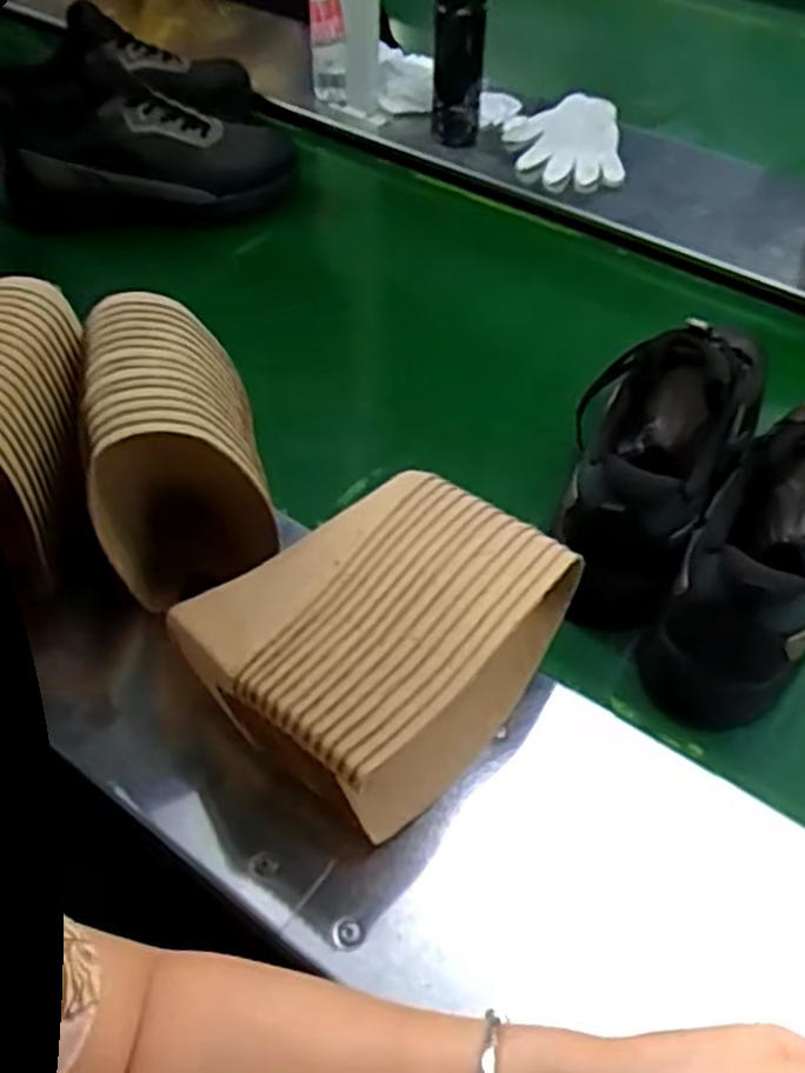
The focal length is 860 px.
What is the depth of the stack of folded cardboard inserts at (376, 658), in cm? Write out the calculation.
Edge pixels: (502, 510), (284, 768)
Real span ≈ 20.7 cm
Span in the image = √((502 − 284)² + (768 − 510)²) = 338 px
Distance from the camera = focal length × real span / span in the image = 860 × 20.7 / 338 = 52.7 cm
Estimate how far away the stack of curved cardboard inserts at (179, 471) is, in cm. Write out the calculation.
Edge pixels: (131, 291), (199, 594)
Real span ≈ 20.6 cm
Span in the image = √((199 − 131)² + (594 − 291)²) = 311 px
Distance from the camera = focal length × real span / span in the image = 860 × 20.6 / 311 = 57.0 cm
